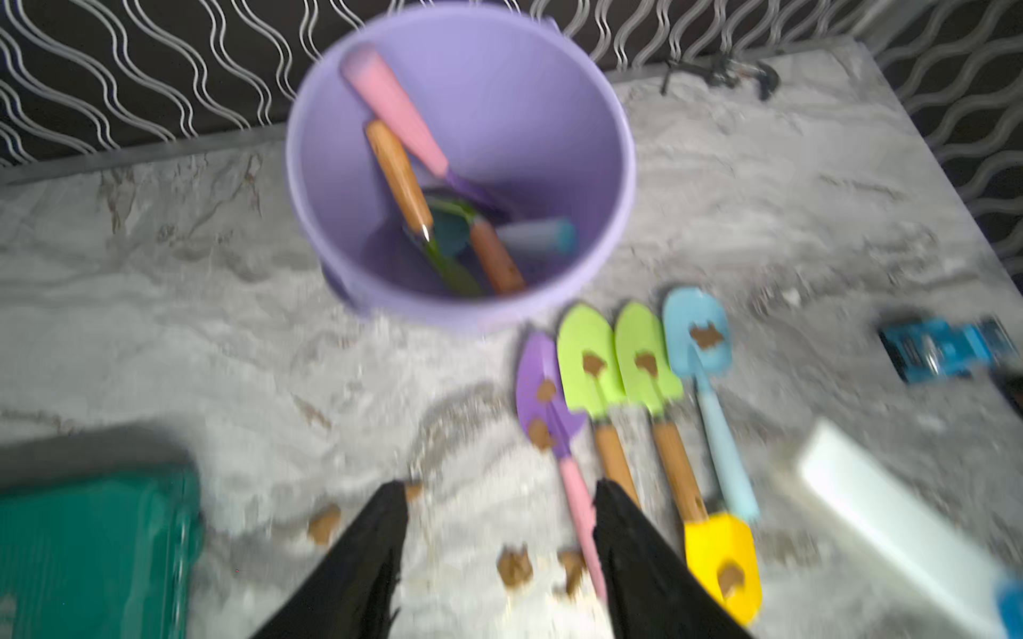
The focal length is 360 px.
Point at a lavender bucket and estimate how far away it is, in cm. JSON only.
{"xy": [517, 103], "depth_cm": 28.5}
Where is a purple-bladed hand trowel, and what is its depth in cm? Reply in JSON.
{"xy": [541, 407], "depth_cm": 34.4}
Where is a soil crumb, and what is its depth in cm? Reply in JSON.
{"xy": [513, 564], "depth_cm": 31.0}
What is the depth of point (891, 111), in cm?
50.2
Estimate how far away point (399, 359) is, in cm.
35.0
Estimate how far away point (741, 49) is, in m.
0.529
